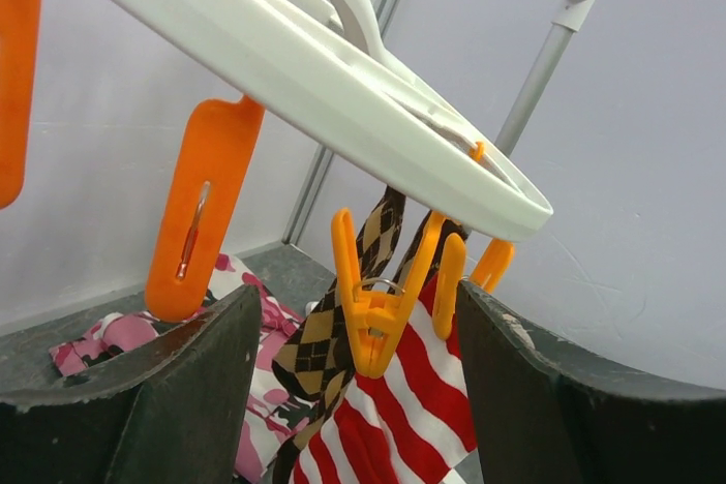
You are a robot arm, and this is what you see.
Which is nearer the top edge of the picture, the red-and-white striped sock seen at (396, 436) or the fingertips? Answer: The fingertips are nearer the top of the picture than the red-and-white striped sock seen at (396, 436).
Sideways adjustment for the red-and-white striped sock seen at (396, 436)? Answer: Around 19 millimeters to the right.
